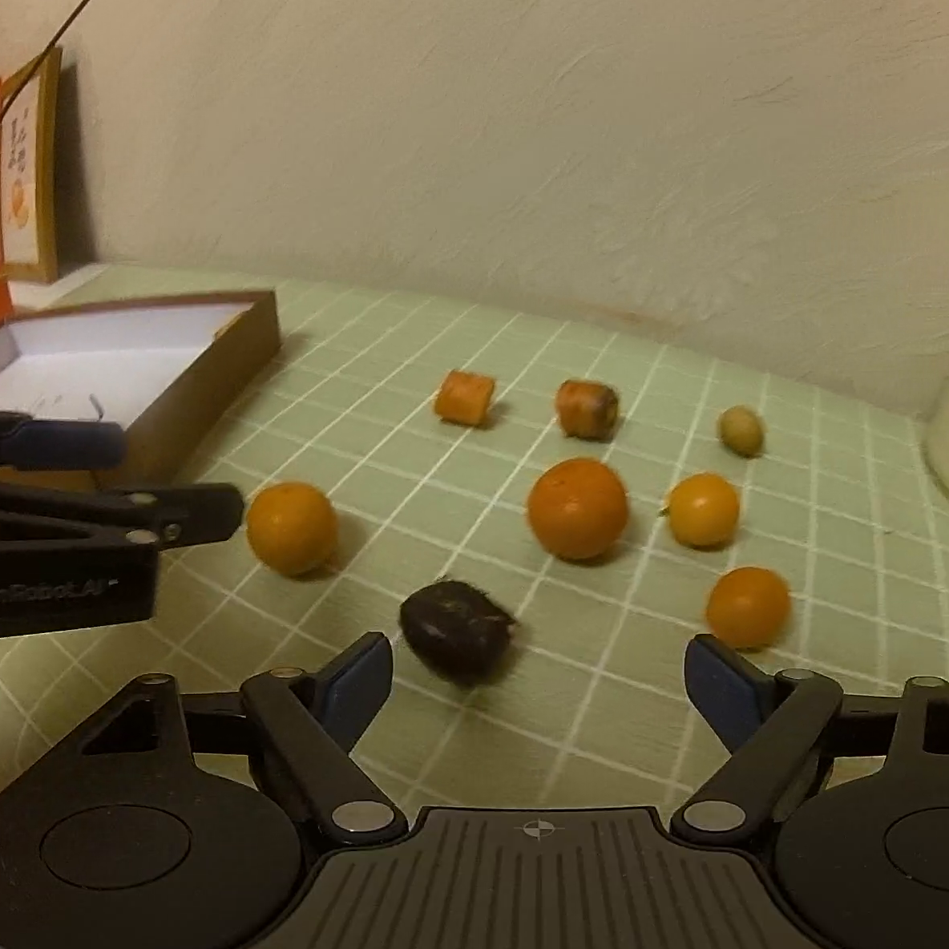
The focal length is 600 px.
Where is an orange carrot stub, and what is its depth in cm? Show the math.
Location: (466, 395)
Opposite edges: (438, 391), (490, 404)
Apparent span = √((490 - 438)² + (404 - 391)²) = 54 px
Actual span ≈ 3.0 cm
Depth = focal length × actual span / apparent span = 600 × 3.0 / 54 = 33.3 cm
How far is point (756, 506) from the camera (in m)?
0.293
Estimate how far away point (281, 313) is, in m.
0.447
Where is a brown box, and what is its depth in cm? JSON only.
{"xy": [159, 366], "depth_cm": 38.0}
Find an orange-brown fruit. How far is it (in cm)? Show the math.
Location: (577, 504)
Opposite edges: (559, 462), (597, 556)
Apparent span = √((597 - 559)² + (556 - 462)²) = 101 px
Actual span ≈ 4.2 cm
Depth = focal length × actual span / apparent span = 600 × 4.2 / 101 = 25.0 cm
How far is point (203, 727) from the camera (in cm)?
7.8
